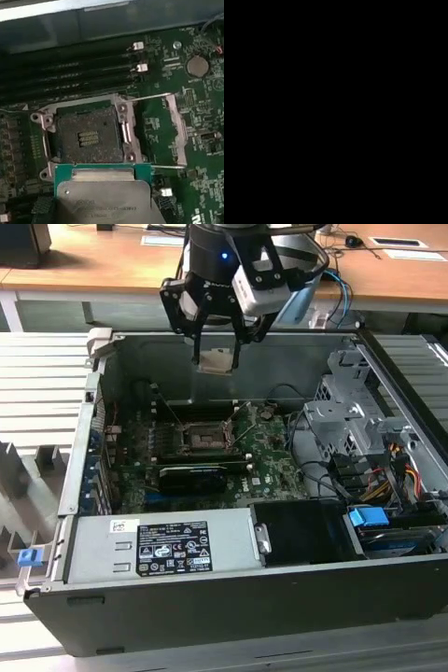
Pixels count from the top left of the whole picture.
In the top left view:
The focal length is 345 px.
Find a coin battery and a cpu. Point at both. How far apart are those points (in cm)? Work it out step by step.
Coin battery: pixel (198, 66), depth ~ 32.5 cm
Cpu: pixel (102, 222), depth ~ 15.6 cm
Difference across the image ~ 12.7 cm
Depth difference = 32.5 - 15.6 = 16.9 cm
Total distance = sqrt(difference across the image**2 + depth difference**2) = sqrt(12.7**2 + 16.9**2) = 21.1 cm
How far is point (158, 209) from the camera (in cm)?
14.1
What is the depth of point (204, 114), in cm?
32.7
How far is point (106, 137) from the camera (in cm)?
32.3
